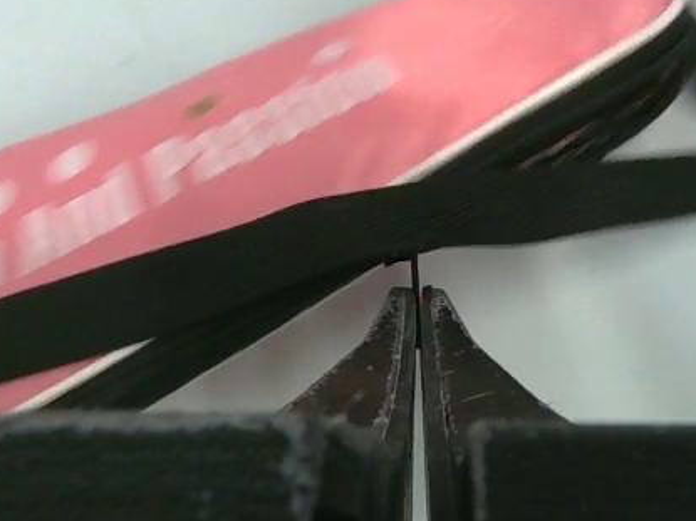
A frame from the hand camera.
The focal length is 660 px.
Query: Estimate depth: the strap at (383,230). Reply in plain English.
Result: Approximately 15.6 cm.
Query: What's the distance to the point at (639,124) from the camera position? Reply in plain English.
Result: Maybe 18.8 cm.
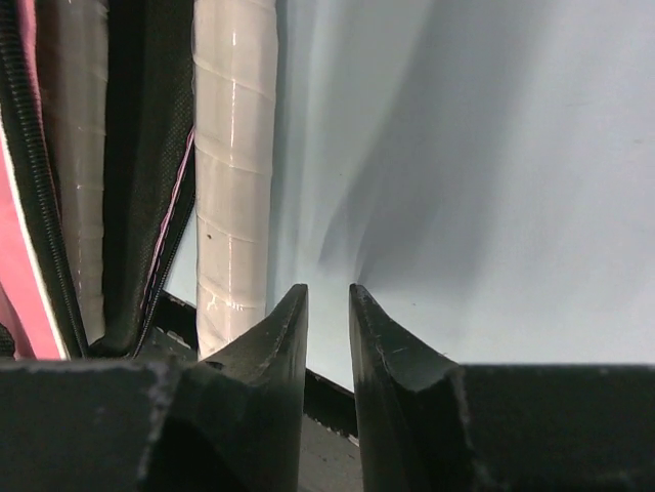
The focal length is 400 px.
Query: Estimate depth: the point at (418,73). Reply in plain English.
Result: Approximately 12.4 cm.
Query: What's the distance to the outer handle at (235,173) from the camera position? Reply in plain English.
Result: Maybe 12.8 cm.
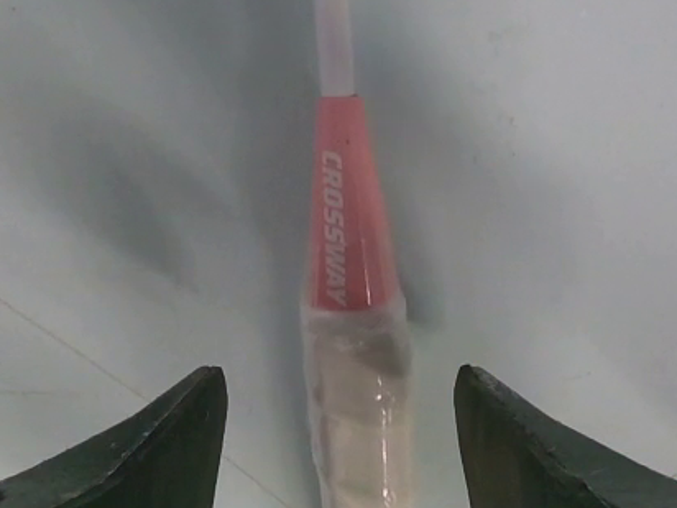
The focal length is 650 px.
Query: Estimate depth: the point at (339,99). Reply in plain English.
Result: Approximately 13.8 cm.
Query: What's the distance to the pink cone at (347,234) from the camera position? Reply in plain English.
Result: Maybe 13.8 cm.
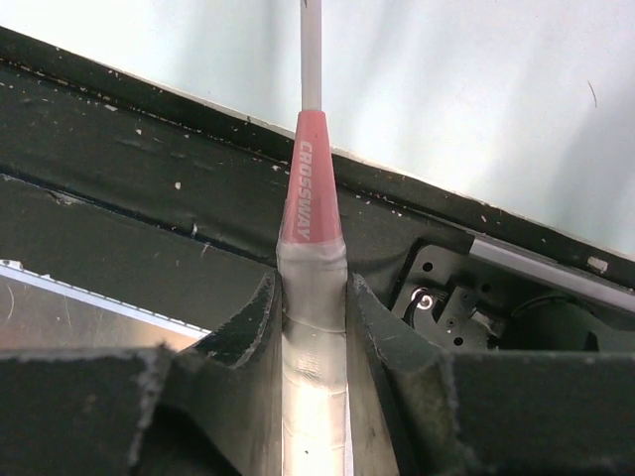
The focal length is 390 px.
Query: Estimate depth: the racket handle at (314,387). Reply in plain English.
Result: Approximately 14.2 cm.
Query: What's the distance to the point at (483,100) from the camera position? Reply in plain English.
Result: Maybe 22.3 cm.
